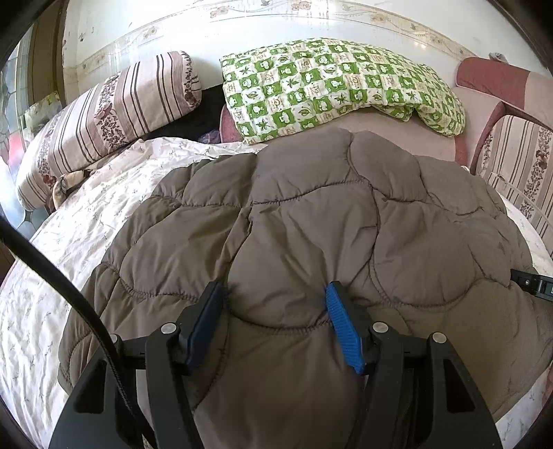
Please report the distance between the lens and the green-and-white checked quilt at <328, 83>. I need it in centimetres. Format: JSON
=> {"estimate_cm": 37.4}
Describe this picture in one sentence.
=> Two black grippers with blue tips reach over a puffy grey-brown quilted item lying on white patterned bedding, with striped and green-and-white patterned cushions behind it.
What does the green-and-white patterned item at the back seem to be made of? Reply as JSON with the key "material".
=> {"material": "fabric"}
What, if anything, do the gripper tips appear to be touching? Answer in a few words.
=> The puffy grey-brown quilted fabric
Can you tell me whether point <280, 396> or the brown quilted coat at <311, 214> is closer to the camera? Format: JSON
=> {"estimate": "point <280, 396>"}
